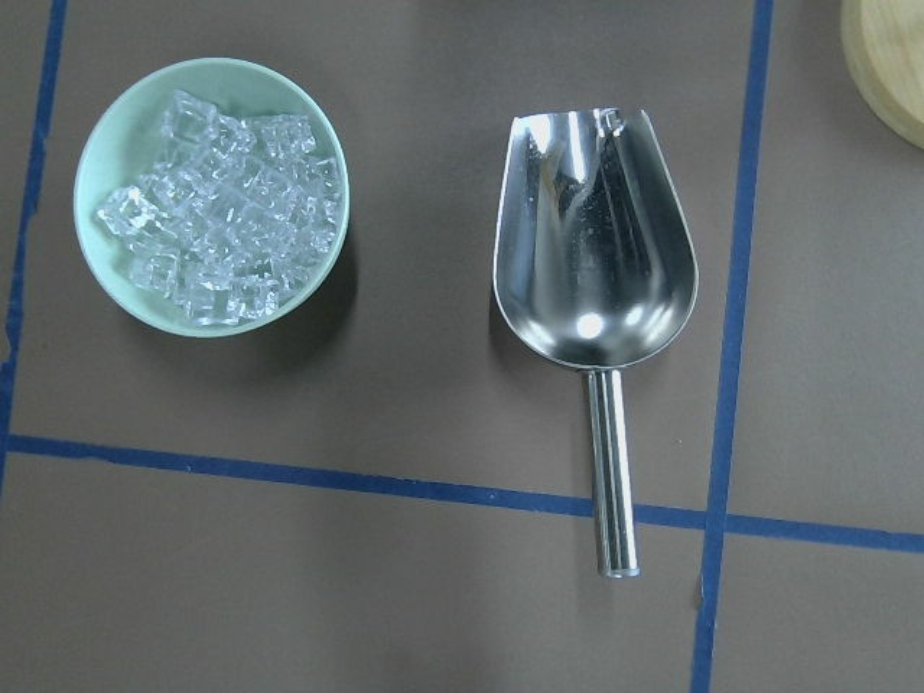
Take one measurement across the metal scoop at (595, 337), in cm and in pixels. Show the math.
Real span ≈ 21.3 cm
Opposite edges: (595, 110), (595, 517)
Span in the image = 517 - 110 = 407 px
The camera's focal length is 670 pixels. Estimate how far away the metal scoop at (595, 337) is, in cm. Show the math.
Distance from the camera = focal length · real span / span in the image = 670 · 21.3 / 407 = 35.1 cm
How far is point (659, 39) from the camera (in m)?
0.368
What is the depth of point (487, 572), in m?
0.362
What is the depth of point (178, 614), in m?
0.370
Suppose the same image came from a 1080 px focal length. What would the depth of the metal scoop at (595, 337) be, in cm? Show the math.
Distance from the camera = focal length · real span / span in the image = 1080 · 21.3 / 407 = 56.5 cm
